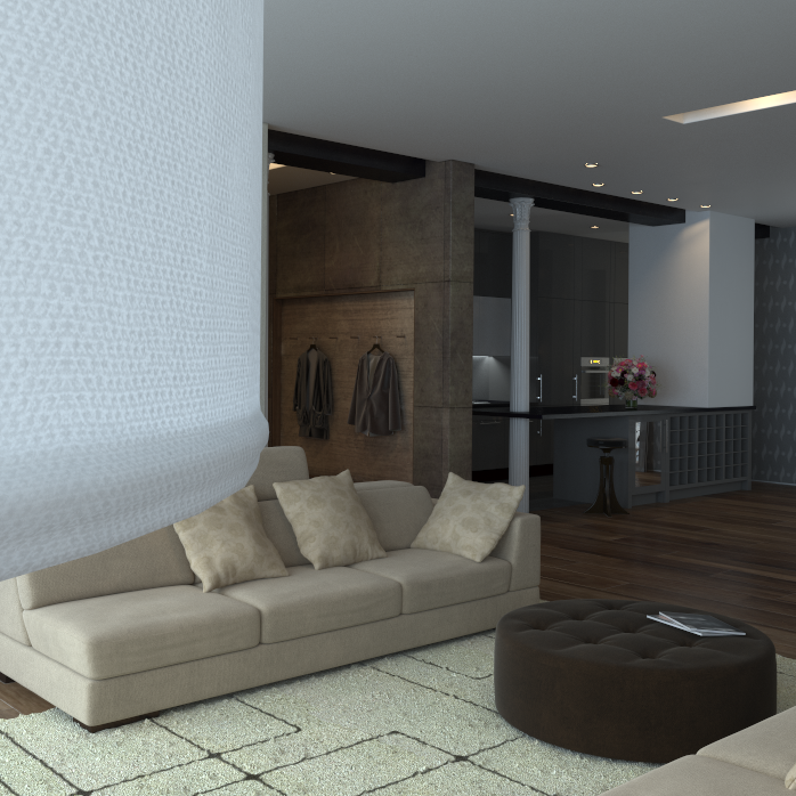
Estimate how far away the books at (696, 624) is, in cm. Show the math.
Endpoints: (647, 618), (744, 632)
Real span ≈ 38.3 cm
Span in the image = sqrt((744 - 647)^2 + (632 - 618)^2) = 98 px
Focal length ≈ 1010 px
Distance = focal length * real span / span in the image = 1010 * 38.3 / 98 = 394.7 cm
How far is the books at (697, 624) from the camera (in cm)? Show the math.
Endpoints: (649, 618), (744, 632)
Real span ≈ 37.5 cm
Span in the image = sqrt((744 - 649)^2 + (632 - 618)^2) = 96 px
Distance = focal length * real span / span in the image = 1010 * 37.5 / 96 = 394.5 cm
